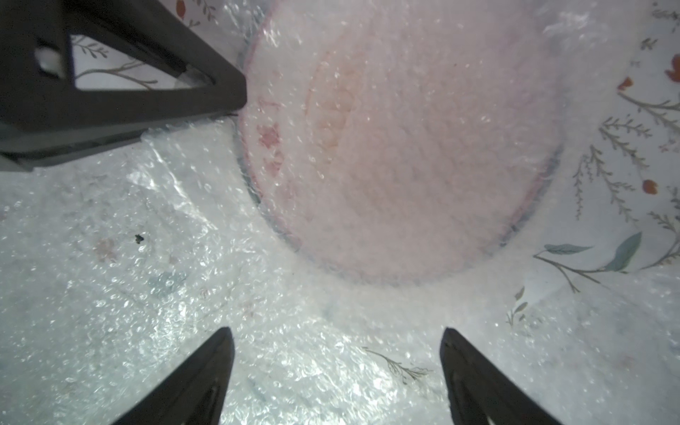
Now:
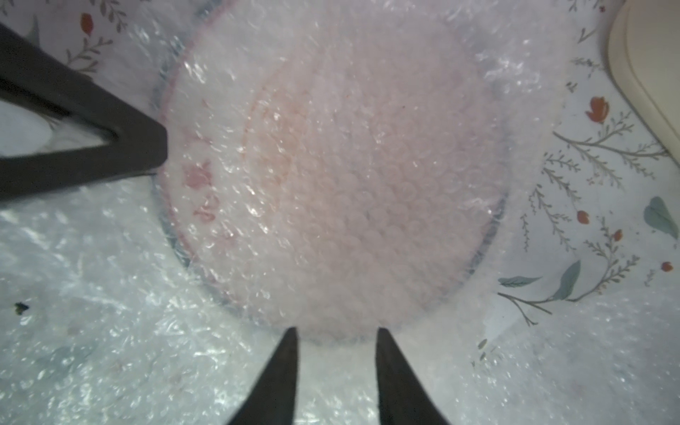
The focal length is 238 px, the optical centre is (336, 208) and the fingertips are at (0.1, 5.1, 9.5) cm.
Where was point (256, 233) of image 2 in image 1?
[314, 178]
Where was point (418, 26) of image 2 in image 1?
out of view
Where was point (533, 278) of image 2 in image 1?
[583, 247]
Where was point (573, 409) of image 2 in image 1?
[617, 378]
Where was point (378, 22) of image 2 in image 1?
out of view
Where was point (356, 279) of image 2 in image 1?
[400, 223]
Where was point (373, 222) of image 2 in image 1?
[418, 174]
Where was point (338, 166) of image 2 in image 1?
[389, 121]
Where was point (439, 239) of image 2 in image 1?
[481, 193]
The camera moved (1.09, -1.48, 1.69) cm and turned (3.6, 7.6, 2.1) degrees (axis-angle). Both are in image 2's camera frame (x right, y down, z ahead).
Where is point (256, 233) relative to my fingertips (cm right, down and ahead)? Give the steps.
Same point in image 1: (314, 178)
Lens distortion: small, but non-square pixels can throw off triangulation
Depth ≈ 13.2 cm
Right of the camera = (x - centre x) · depth / focal length = (256 - 336) · 13.2 / 238 = -4.4 cm
Down from the camera = (y - centre y) · depth / focal length = (233 - 208) · 13.2 / 238 = 1.4 cm
Offset = (right, down, depth) - fingertips = (-4.4, 1.4, 13.2) - (0.1, 5.1, 9.5) = (-4.5, -3.7, 3.7) cm
Is that point where the fingertips would close? no
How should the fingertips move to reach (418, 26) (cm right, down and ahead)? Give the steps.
Same point in image 1: out of view, so can't triangulate
Depth ≈ 13.9 cm
Right of the camera ≈ 4.8 cm
Down from the camera ≈ -10.0 cm
Offset = (right, down, depth) - fingertips = (4.8, -10.0, 13.9) - (0.1, 5.1, 9.5) = (4.7, -15.1, 4.4) cm
Is that point where the fingertips would close? no
